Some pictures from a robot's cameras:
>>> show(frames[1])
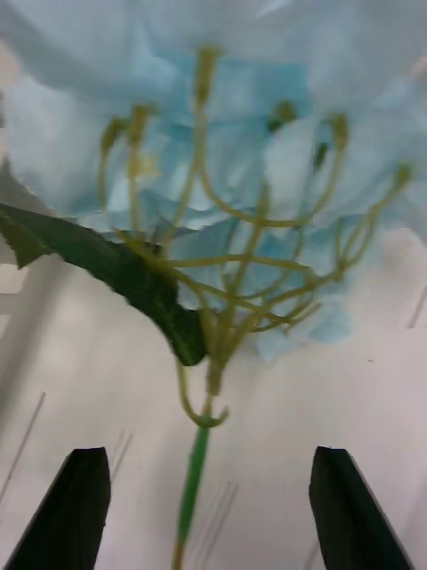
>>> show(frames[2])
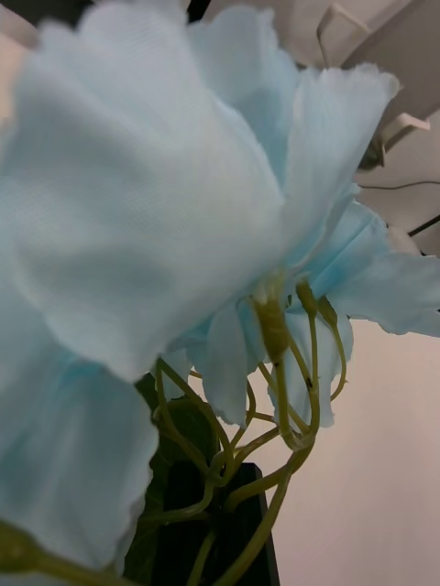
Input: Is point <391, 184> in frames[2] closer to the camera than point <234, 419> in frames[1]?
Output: No
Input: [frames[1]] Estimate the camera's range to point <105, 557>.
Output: 18.3 cm
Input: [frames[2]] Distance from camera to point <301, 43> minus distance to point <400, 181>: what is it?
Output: -51.8 cm
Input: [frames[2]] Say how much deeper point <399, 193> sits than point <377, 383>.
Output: 168.2 cm
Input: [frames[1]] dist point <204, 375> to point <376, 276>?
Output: 10.2 cm
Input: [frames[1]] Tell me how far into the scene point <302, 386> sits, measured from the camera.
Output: 17.9 cm
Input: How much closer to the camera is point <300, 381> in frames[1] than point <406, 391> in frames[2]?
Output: 28.9 cm
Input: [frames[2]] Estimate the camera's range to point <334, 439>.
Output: 36.4 cm
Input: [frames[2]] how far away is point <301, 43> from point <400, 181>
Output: 96.8 cm
